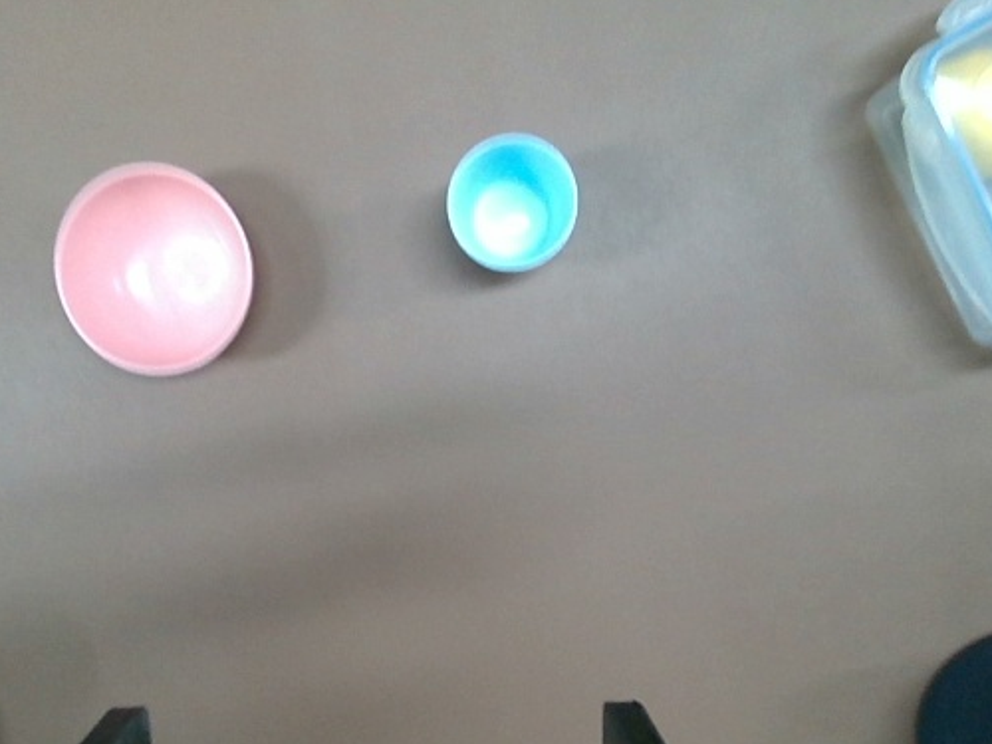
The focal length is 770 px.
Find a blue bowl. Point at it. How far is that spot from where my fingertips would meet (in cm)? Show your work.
Where the fingertips would meet: pixel (380, 713), depth ≈ 16.4 cm
Blue bowl: pixel (512, 187), depth ≈ 52.3 cm
Ahead = object depth - fingertip depth = 52.3 - 16.4 = 35.9 cm
Right of the fingertips ≈ 6.6 cm
Down from the fingertips ≈ -22.8 cm
Total distance = √(ahead² + right² + down²) = √(35.9² + 6.6² + (-22.8)²) = 43.0 cm
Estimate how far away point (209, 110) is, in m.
0.541
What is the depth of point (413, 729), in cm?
59.7
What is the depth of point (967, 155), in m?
0.437
